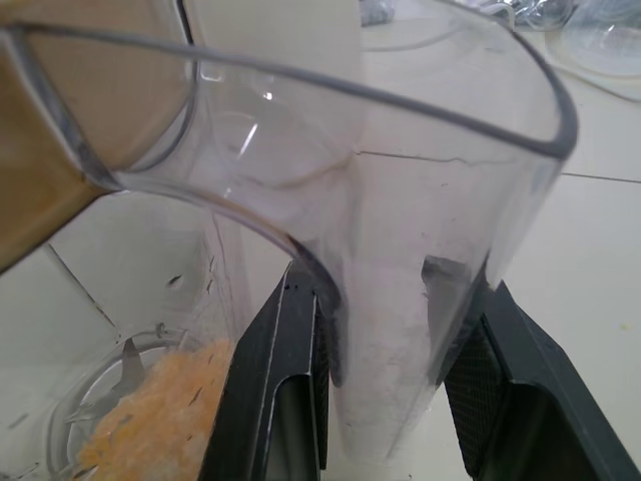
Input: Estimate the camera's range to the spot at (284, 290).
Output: 7.3 cm
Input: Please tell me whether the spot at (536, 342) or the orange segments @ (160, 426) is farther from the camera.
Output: the orange segments @ (160, 426)
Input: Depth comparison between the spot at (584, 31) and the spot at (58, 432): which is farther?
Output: the spot at (584, 31)
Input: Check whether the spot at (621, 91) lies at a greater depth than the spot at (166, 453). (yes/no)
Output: yes
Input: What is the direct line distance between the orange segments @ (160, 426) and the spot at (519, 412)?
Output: 10.7 cm
